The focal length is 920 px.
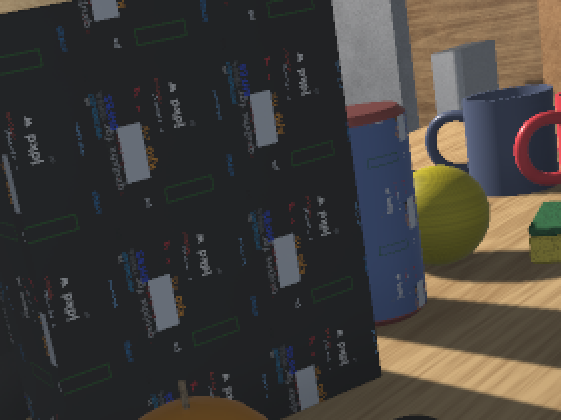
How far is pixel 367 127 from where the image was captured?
51.9 cm

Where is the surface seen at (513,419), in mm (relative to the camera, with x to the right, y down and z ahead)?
(100, 90, 409)

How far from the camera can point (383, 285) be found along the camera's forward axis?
21.14 inches

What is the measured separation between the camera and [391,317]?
1.776 feet

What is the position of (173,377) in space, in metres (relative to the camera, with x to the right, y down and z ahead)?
(-0.047, 0.074, 0.402)

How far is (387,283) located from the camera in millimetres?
537

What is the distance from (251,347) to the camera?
425 millimetres

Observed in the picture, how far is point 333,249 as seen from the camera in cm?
44.7

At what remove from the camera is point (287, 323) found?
1.429ft

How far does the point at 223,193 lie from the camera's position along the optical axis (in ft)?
1.343

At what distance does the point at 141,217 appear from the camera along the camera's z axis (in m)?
0.387
